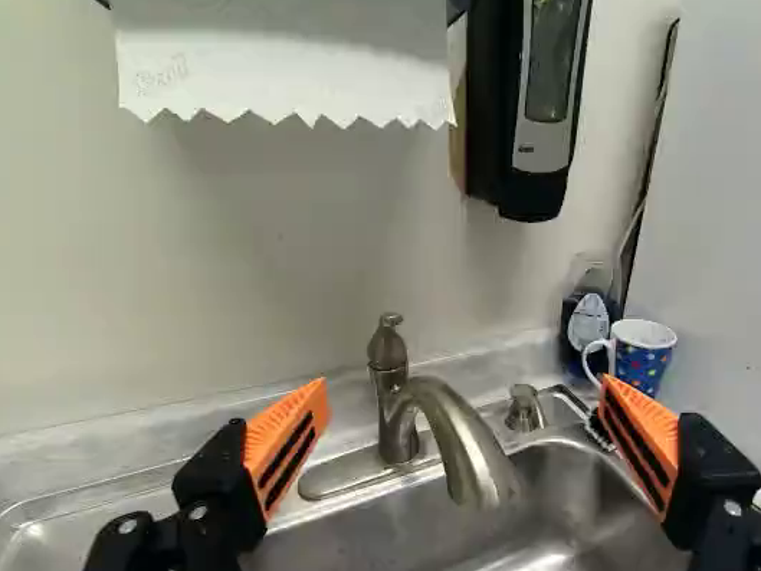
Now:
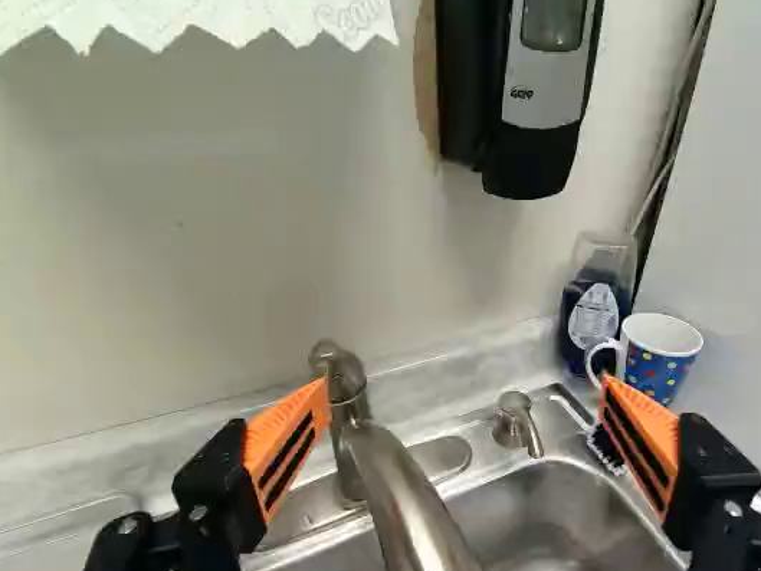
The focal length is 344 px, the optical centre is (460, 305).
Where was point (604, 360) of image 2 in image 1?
[598, 359]
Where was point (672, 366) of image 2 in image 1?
[651, 357]
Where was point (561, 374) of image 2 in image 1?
[563, 376]
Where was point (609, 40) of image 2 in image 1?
[590, 113]
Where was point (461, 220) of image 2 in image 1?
[479, 242]
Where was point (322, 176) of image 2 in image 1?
[381, 205]
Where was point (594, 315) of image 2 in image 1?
[589, 321]
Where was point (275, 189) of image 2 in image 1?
[348, 214]
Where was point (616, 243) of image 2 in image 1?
[605, 262]
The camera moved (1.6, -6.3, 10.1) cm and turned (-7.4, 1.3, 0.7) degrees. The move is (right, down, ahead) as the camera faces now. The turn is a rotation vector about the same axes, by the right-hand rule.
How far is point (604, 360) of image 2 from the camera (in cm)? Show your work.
Same point in image 1: (598, 359)
Lens distortion: small
With the camera's turn undone = (598, 359) rotated by (7.4, -1.3, -0.7) degrees = (588, 312)
Parallax in y = 312 − 360 = -48 px
Pixels from centre = 312 − 305 = 7 px
Depth = (focal length × move down − pixels from centre × move ahead) ÷ parallax = (344 × (-6.3) − 7 × 10.1) ÷ (-48) = (-2167.2 − 70.7) ÷ (-48) = -2237.9 ÷ (-48) = 46.6 cm
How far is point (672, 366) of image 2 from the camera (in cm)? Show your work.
Same point in image 1: (651, 357)
Lens distortion: small
With the camera's turn undone = (651, 357) rotated by (7.4, -1.3, -0.7) degrees = (639, 310)
Parallax in y = 310 − 366 = -56 px
Pixels from centre = 310 − 305 = 5 px
Depth = (focal length × move down − pixels from centre × move ahead) ÷ parallax = (344 × (-6.3) − 5 × 10.1) ÷ (-56) = (-2167.2 − 50.5) ÷ (-56) = -2217.7 ÷ (-56) = 39.6 cm
